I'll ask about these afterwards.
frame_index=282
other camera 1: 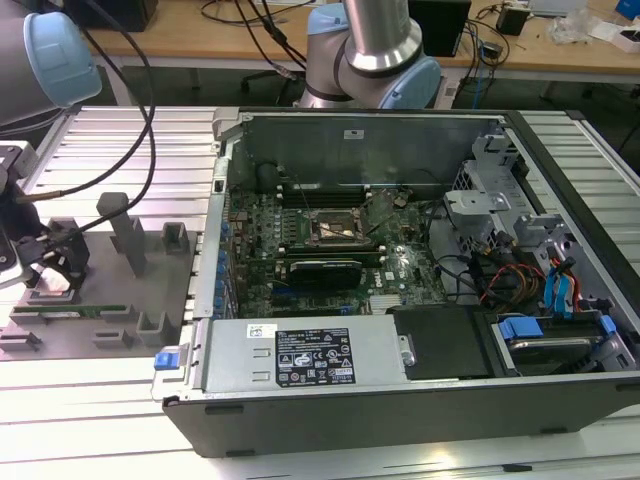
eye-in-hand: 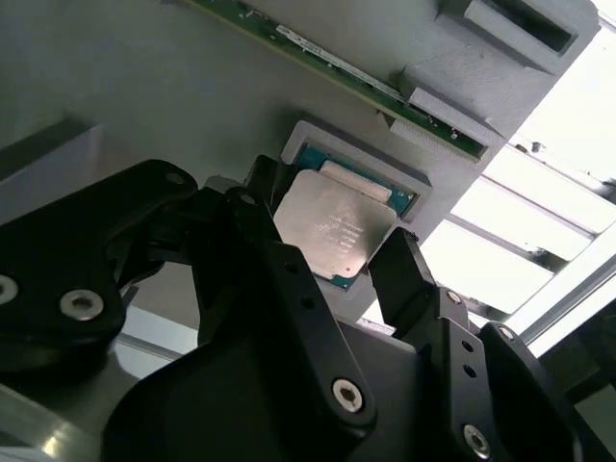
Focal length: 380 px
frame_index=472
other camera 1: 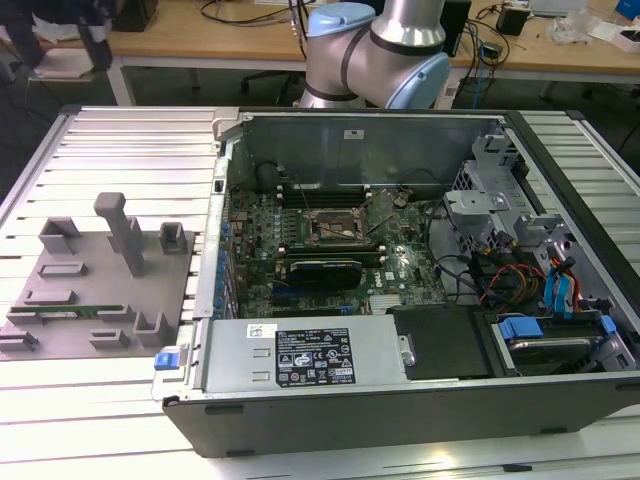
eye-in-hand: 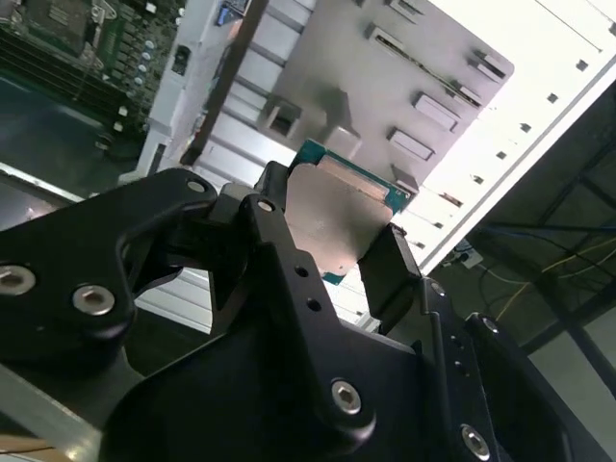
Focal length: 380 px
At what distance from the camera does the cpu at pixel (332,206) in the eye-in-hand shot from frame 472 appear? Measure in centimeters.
14cm
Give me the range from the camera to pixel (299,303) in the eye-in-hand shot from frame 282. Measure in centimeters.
8cm
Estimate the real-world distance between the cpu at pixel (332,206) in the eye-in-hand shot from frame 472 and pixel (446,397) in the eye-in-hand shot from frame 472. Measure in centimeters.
8cm
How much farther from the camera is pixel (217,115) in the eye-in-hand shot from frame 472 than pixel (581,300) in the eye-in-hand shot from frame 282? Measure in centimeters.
24cm
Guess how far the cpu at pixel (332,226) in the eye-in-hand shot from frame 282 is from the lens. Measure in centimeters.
15cm
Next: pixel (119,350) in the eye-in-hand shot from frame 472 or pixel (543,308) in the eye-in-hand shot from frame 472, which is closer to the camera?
Pixel (119,350) in the eye-in-hand shot from frame 472
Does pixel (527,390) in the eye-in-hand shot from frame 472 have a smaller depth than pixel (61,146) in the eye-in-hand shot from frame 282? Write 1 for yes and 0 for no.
1
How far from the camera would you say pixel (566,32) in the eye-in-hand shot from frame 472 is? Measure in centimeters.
39cm
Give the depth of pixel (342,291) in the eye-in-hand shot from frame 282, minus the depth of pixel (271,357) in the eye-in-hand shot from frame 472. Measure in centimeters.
10cm
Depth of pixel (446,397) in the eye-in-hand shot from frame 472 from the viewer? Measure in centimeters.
7cm
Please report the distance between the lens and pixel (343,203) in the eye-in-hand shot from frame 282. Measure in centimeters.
15cm
